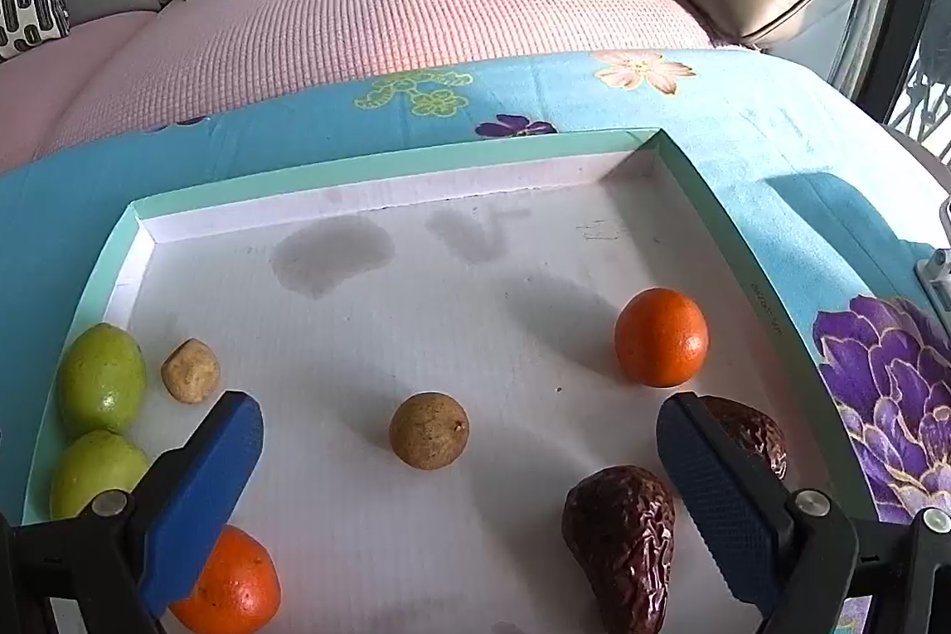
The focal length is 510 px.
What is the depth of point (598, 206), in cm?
24.8
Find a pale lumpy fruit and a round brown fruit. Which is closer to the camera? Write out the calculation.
Pale lumpy fruit: at (191, 370), depth ≈ 17.3 cm
Round brown fruit: at (428, 430), depth ≈ 15.1 cm
Depths: 15.1 < 17.3
Closer to the camera: round brown fruit
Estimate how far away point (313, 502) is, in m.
0.156
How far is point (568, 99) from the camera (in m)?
0.318
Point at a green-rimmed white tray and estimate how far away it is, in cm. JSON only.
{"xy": [376, 176], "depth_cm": 24.5}
